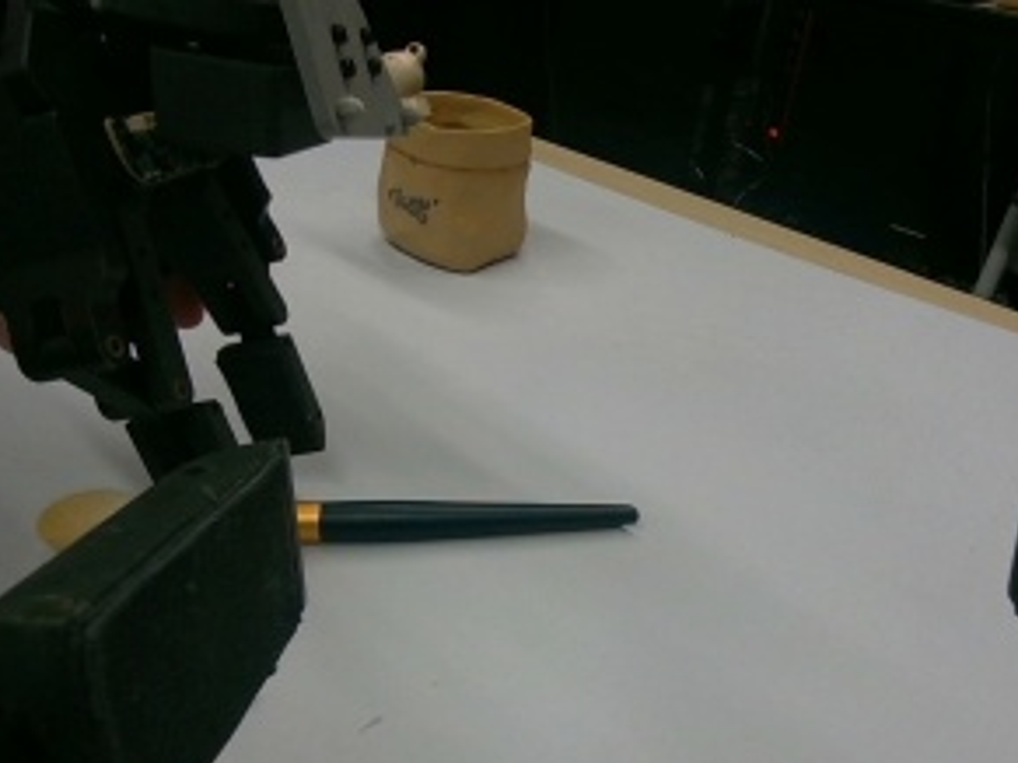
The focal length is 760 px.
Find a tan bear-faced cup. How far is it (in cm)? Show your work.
Position in the image: (453, 166)
Edges: (379, 177), (522, 185)
Size in pixels = √((522 - 379)² + (185 - 177)²) = 143 px
True size ≈ 7.8 cm
Depth = focal length · true size / size in pixels = 760 · 7.8 / 143 = 41.5 cm
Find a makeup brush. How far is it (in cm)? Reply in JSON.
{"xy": [330, 519], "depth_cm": 23.7}
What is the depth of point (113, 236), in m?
0.167
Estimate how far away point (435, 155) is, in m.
0.379
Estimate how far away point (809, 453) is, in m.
0.310
